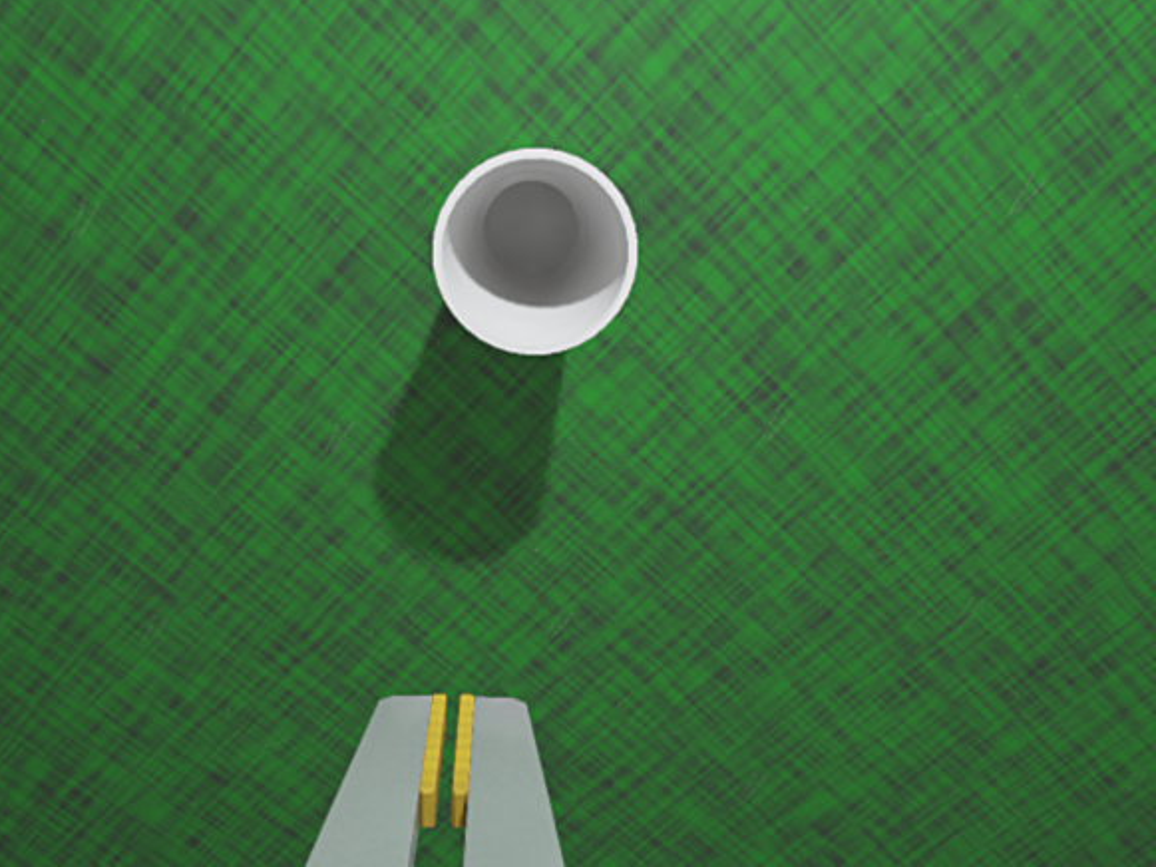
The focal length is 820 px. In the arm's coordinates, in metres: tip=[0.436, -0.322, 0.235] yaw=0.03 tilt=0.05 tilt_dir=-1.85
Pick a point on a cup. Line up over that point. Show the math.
Cup: at (534, 251)
Going straight down, the gripper lands at: (501, 297)
Offset right in the picture ≈ 0.016 m
Offset up in the picture ≈ 0.025 m
Picture right, in the arm's axes = (cos(yaw), sin(yaw)) = (cos(0.03), sin(0.03)) = (1.000, 0.030)
Picture up, in the arm's axes = (-sin(yaw), cos(yaw)) = (-0.030, 1.000)
Move = offset right * picture right + offset up * picture up = 0.016 * (1.000, 0.030) + 0.025 * (-0.030, 1.000) = (0.015, 0.025) m
New position = tip + move = (0.436, -0.322) + (0.015, 0.025) = (0.451, -0.297) m
Distance to move = sqrt(0.015^2 + 0.025^2) = 0.029 m
Lined up before moving (within 0.02 m)? 0.029 >= 0.02, so no
